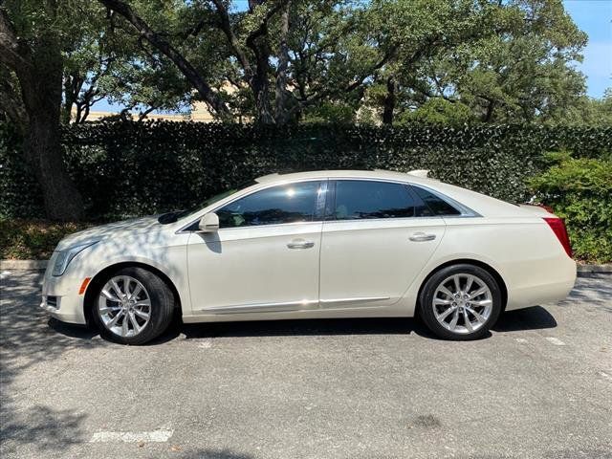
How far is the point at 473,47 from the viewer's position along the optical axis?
37.0 ft

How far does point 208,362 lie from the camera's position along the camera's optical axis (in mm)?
4484

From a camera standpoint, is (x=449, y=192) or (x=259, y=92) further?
(x=259, y=92)

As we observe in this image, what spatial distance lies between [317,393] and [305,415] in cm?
33

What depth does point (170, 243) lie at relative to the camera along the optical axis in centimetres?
480

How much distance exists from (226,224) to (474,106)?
25670 mm

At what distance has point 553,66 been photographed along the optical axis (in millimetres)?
26703

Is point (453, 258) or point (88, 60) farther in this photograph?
point (88, 60)

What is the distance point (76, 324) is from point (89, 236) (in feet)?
2.96

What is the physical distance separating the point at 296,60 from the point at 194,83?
8.93 metres

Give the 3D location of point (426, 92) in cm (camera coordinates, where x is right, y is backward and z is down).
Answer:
(575, -2581, -657)

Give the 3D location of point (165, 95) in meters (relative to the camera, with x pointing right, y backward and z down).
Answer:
(-5.01, -19.27, -4.80)

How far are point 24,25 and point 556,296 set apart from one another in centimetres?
761

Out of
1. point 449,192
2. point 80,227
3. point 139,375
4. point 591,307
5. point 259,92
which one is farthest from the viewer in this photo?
point 259,92

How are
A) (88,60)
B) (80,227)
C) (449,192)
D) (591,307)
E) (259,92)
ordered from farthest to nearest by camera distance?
(88,60) > (259,92) > (80,227) > (591,307) > (449,192)

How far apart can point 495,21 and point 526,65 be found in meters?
15.7

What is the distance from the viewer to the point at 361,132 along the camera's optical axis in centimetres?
1012

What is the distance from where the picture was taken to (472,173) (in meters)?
10.0

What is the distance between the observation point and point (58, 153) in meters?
9.89

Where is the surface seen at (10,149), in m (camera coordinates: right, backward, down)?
(-5.70, -10.38, -1.54)

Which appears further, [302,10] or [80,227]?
[302,10]

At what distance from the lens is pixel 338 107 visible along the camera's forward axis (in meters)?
19.4

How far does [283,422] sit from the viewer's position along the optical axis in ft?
11.6
